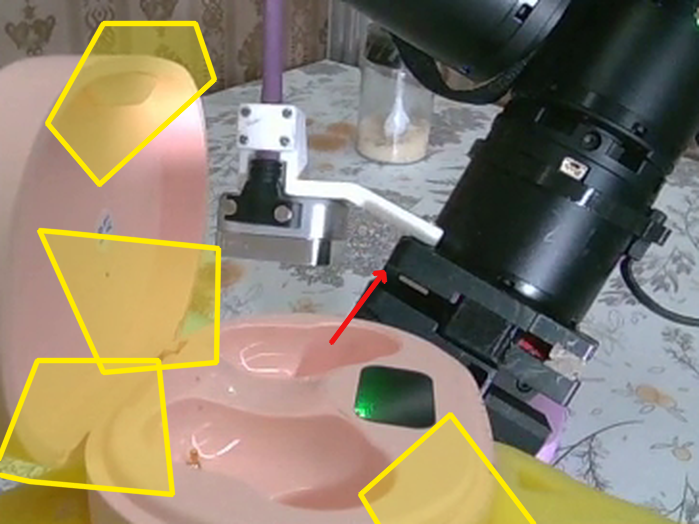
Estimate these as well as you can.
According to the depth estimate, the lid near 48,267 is 7.2 cm from the camera.
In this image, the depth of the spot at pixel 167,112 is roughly 9.6 cm.
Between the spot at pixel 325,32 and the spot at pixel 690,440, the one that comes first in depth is the spot at pixel 690,440.
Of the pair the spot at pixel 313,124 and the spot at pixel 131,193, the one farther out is the spot at pixel 313,124.
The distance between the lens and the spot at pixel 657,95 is 22.2 cm.
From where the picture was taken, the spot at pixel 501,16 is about 21.2 cm away.
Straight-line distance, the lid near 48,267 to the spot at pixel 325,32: 90.0 cm.
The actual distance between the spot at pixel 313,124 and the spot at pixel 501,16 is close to 52.0 cm.
